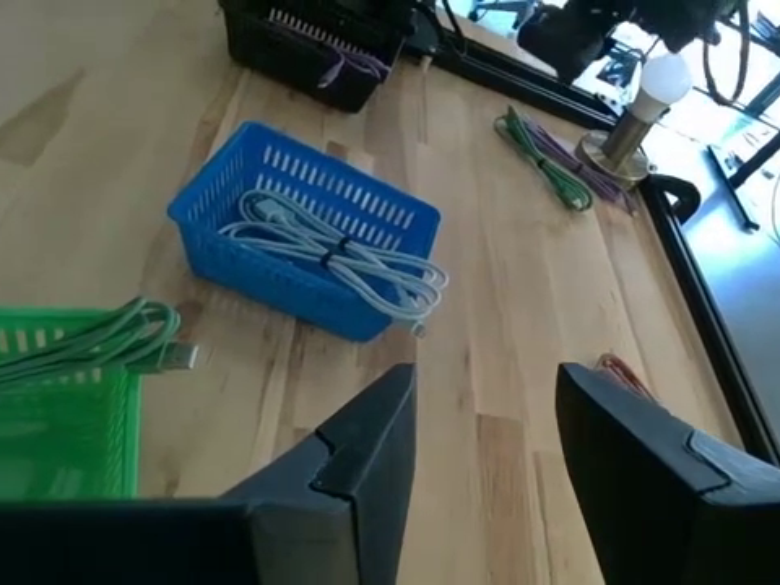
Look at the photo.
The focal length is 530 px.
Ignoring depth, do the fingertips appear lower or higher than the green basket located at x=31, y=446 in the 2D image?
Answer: higher
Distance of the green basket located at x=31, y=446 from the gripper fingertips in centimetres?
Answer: 26.0cm
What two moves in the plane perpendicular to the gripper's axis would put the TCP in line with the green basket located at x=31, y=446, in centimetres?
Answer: left: 21.1cm, down: 10.2cm
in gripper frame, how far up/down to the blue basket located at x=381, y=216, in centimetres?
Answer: down: 3.1cm
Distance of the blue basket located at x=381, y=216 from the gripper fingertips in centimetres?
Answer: 31.3cm
